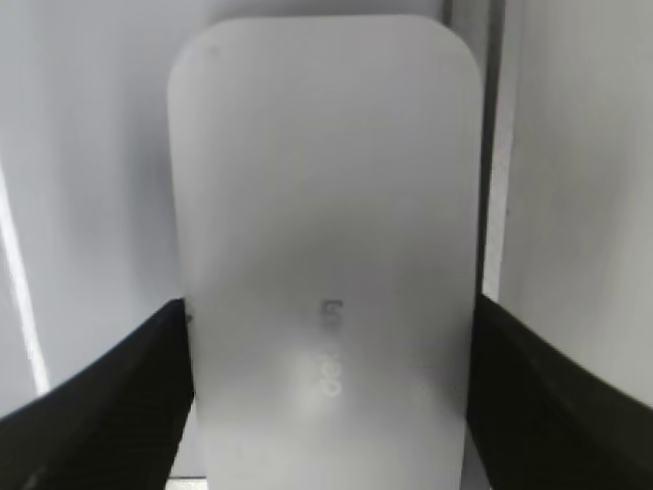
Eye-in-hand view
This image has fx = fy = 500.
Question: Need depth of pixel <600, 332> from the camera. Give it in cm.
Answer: 15.2 centimeters.

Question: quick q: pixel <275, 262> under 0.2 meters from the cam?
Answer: yes

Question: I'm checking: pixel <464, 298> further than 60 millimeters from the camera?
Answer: yes

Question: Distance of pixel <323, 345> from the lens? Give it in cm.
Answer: It's 10.5 centimeters away.

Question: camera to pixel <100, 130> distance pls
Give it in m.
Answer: Looks like 0.132 meters.

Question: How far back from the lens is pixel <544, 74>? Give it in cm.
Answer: Maybe 13.1 centimeters.

